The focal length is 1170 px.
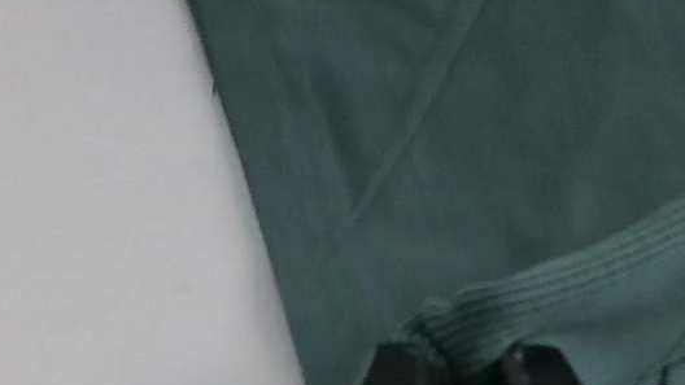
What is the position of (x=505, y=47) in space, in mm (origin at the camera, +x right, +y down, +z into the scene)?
(45, -40, 322)

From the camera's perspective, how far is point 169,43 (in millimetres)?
315

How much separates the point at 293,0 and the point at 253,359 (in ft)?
0.323

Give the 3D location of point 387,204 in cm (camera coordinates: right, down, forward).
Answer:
(1.2, 0.3, 32.2)

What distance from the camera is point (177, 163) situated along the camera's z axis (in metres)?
0.318

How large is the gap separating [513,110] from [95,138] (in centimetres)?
11.3

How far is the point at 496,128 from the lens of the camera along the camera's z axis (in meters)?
0.321

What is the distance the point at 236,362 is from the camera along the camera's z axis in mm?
322

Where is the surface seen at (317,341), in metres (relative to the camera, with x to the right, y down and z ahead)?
(-0.007, 0.041, 0.323)

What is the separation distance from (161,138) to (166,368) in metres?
0.062

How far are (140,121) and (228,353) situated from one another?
0.067 metres

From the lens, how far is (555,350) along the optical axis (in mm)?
112

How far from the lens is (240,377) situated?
0.322 meters

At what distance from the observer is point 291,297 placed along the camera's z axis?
0.322m

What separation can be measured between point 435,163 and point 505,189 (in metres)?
0.021

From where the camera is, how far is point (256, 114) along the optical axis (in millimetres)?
324

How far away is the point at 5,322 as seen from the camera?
1.070 ft
